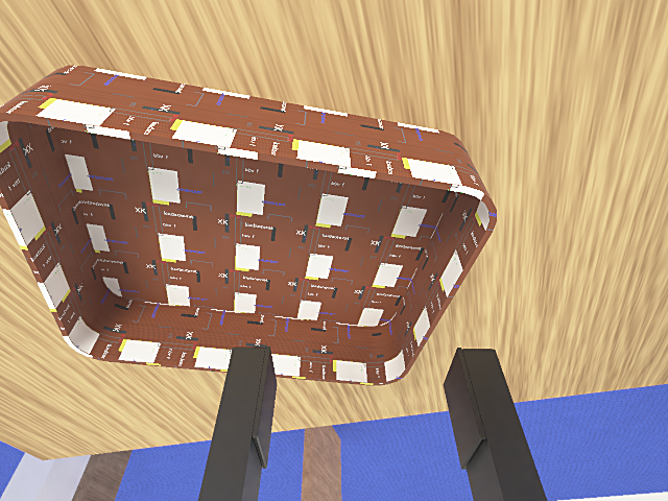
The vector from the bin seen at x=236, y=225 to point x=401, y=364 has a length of 15 centimeters.
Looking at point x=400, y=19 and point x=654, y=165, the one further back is point x=654, y=165.
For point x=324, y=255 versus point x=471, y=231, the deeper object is point x=324, y=255.
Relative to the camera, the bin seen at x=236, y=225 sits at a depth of 26 centimeters.
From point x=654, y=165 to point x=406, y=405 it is 32 centimeters.
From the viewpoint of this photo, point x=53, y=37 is 18 centimeters away.
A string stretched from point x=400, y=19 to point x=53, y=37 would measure 16 centimeters.
